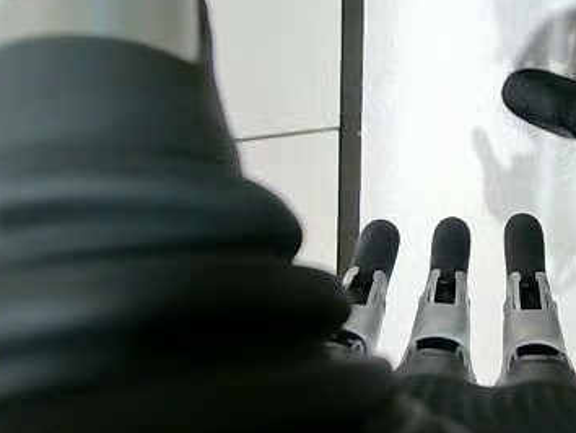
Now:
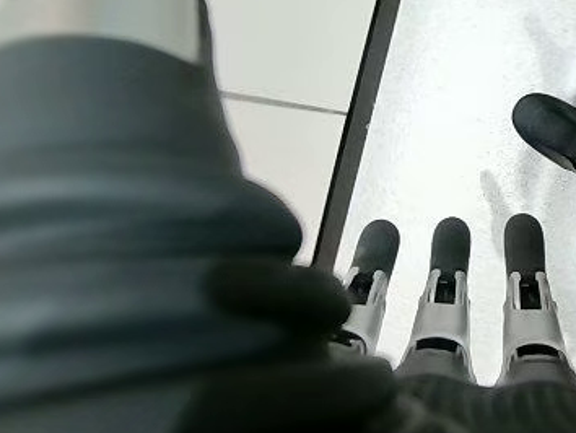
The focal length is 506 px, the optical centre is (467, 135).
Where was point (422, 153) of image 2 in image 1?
[418, 150]
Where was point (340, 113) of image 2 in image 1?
[333, 128]
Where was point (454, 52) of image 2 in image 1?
[429, 42]
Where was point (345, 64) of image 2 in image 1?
[323, 79]
